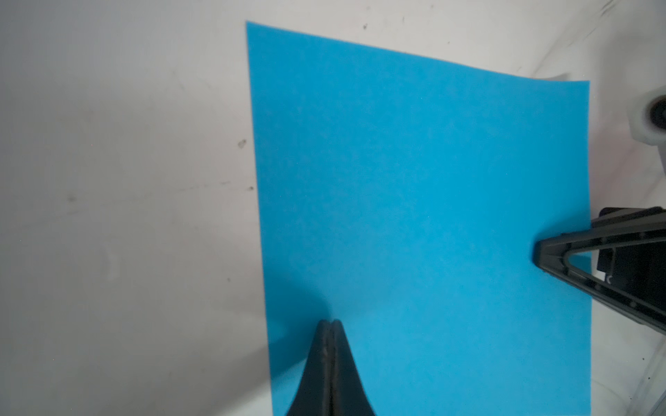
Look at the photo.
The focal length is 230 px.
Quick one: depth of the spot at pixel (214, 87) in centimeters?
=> 7 centimeters
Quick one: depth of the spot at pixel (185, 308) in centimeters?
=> 8 centimeters
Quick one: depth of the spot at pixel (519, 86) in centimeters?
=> 13 centimeters
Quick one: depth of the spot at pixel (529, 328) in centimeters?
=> 15 centimeters
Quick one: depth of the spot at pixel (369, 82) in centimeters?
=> 9 centimeters
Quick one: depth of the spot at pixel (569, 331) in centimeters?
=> 17 centimeters
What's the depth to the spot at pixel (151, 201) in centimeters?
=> 7 centimeters
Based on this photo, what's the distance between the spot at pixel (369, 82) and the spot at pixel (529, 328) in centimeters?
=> 17 centimeters
